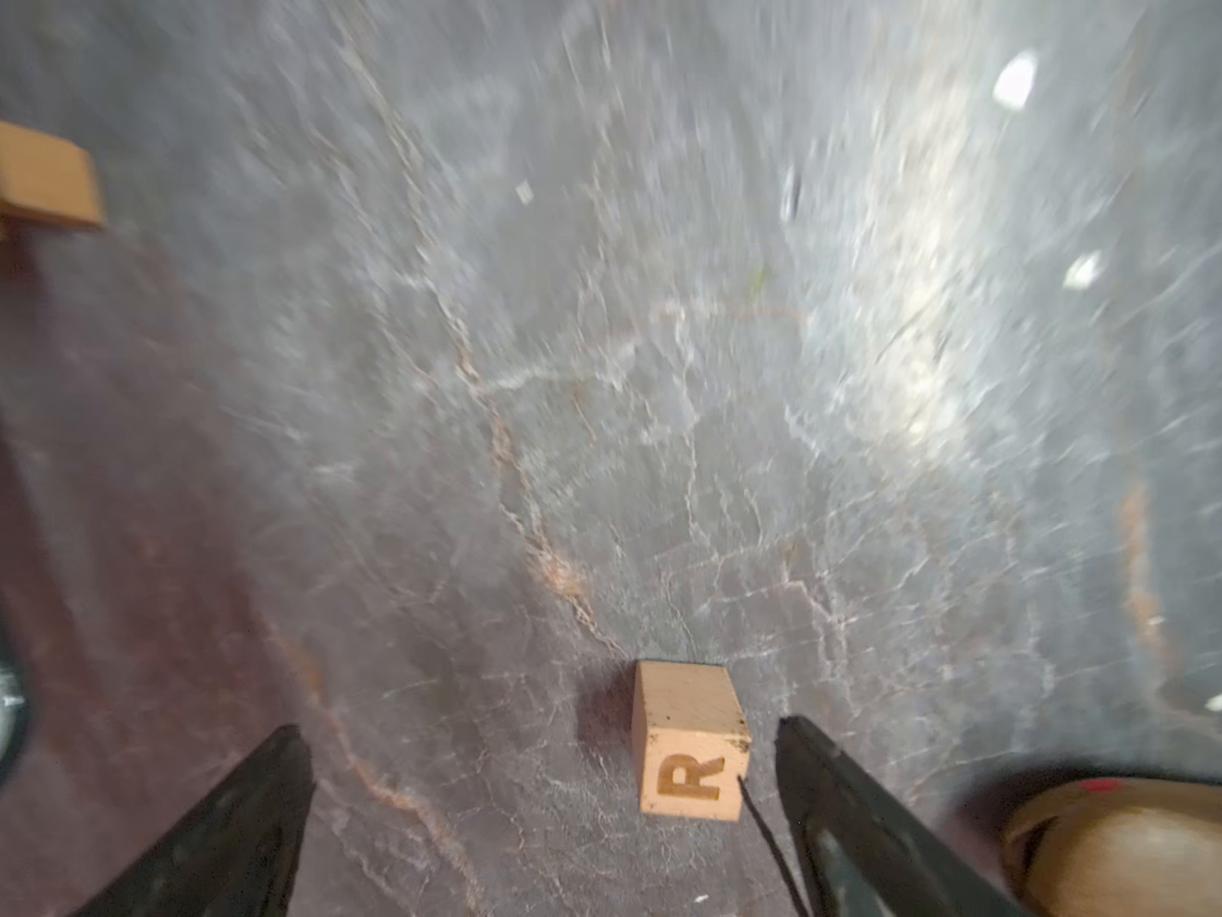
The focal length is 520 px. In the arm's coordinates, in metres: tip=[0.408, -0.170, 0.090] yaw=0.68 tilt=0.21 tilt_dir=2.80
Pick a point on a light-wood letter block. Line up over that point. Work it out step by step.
Light-wood letter block: at (693, 740)
Going straight down, the gripper lands at: (568, 550)
Gap right in the picture ≈ 0.038 m
Gap up in the picture ≈ -0.040 m
Picture right, in the arm's axes = (cos(yaw), sin(yaw)) = (cos(0.68), sin(0.68)) = (0.778, 0.629)
Picture up, in the arm's axes = (-sin(yaw), cos(yaw)) = (-0.629, 0.778)
Move = gap right × picture right + gap up × picture up = 0.038 × (0.778, 0.629) + (-0.040) × (-0.629, 0.778) = (0.055, -0.007) m
Goal = tip + move = (0.408, -0.170) + (0.055, -0.007) = (0.463, -0.177) m
Length of the move = √(0.055² + (-0.007)²) = 0.055 m
Lined up already (within 0.02 m)? 0.055 ≥ 0.02, so no
